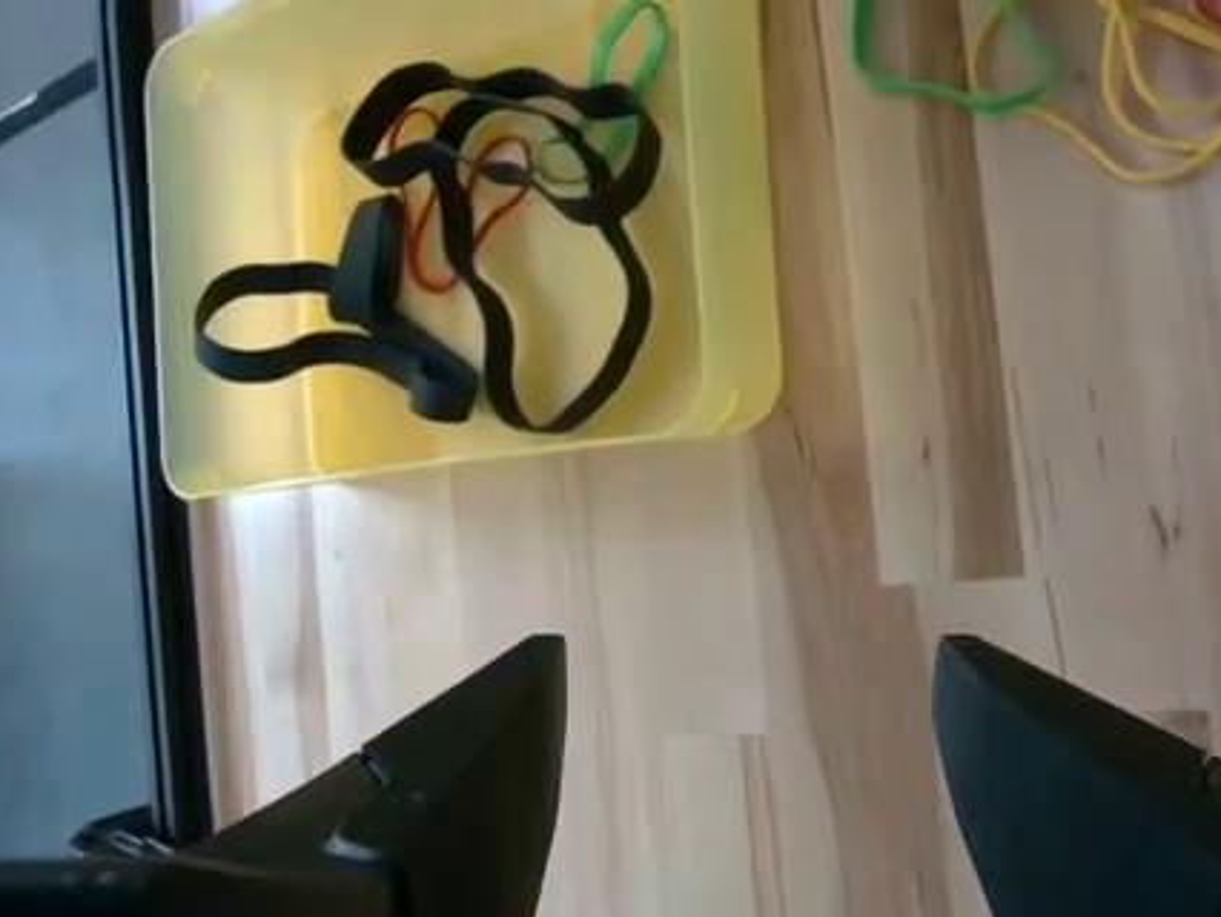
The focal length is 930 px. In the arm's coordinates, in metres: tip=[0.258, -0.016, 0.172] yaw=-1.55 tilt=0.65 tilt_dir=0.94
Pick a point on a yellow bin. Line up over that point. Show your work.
Yellow bin: pixel (262, 75)
Where the gripper would land: (1051, 602)
Error right in the image ≈ -0.310 m
Error up in the image ≈ 0.221 m
Image right, in the arm's axes = (cos(yaw), sin(yaw)) = (cos(-1.55), sin(-1.55)) = (0.021, -1.000)
Image up, in the arm's axes = (-sin(yaw), cos(yaw)) = (1.000, 0.021)
Move = error right · image right + error up · image up = -0.310 · (0.021, -1.000) + 0.221 · (1.000, 0.021) = (0.214, 0.315) m
New position = tip + move = (0.258, -0.016) + (0.214, 0.315) = (0.472, 0.299) m
Length of the move = √(0.214² + 0.315²) = 0.381 m
Already lined up (within 0.02 m)? 0.381 ≥ 0.02, so no
